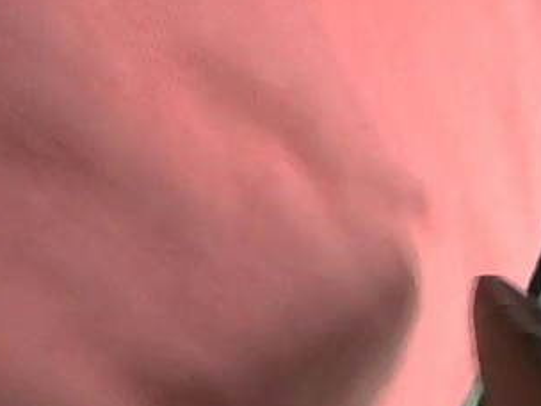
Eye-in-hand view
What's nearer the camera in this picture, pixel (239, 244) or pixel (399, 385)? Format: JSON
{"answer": "pixel (239, 244)"}
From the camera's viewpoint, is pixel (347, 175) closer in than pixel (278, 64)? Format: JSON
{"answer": false}
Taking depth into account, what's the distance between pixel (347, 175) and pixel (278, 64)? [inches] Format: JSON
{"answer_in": 1.2}
